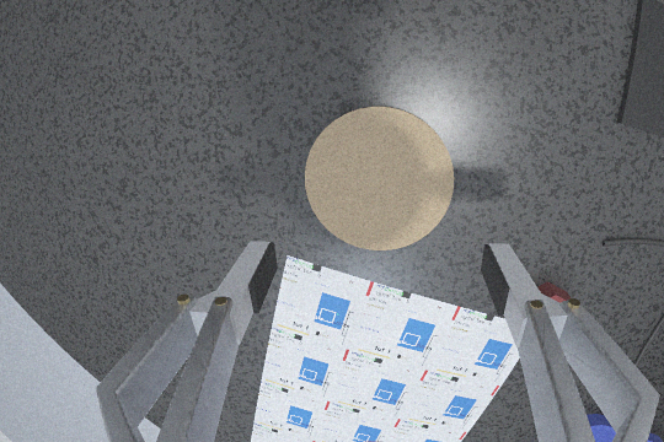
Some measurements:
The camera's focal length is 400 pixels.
<question>Camera distance of the coaster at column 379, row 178 in cm? No need to be exact.</question>
<answer>roughly 26 cm</answer>
<question>wrist view, fingers at the sheet of paper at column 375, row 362, up or down?</question>
<answer>down</answer>
<question>In the wrist camera's image, what's the vertical gap between the surface at column 624, row 106 and the gripper's pointing direction in cm? No need to be exact.</question>
<answer>up: 6 cm</answer>
